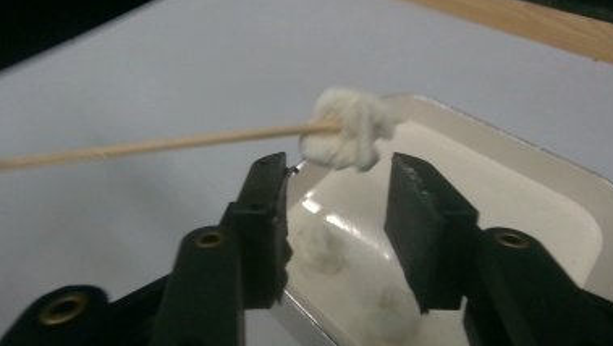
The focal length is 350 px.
The skewer at x=147, y=144 and the soft lumps at x=322, y=251: distance in centimetres? Leave out the unit. Answer: 13.4
In terms of depth, which comes first from the camera: the skewer at x=147, y=144 or the soft lumps at x=322, y=251? Answer: soft lumps
Range to the tray at x=528, y=206 in centimetres? Leave out the unit. Answer: 19.1
Say which is nearer to the lens: the point at x=228, y=50 or the point at x=10, y=304. Answer: point at x=10, y=304
